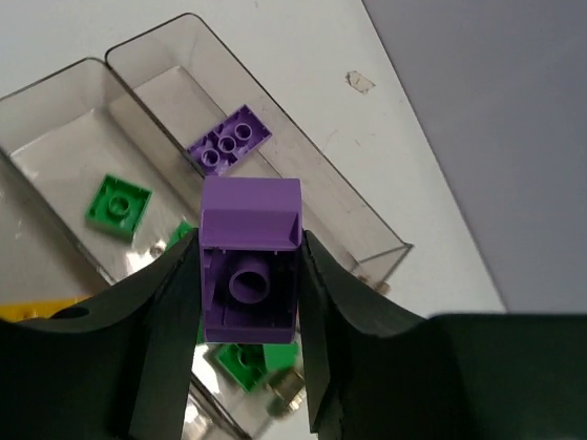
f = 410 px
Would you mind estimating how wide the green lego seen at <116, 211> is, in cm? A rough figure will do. Approximately 3cm.
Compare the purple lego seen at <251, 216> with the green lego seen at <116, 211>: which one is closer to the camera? The purple lego.
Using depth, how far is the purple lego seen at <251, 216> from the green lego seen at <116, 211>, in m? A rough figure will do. Approximately 0.17m.
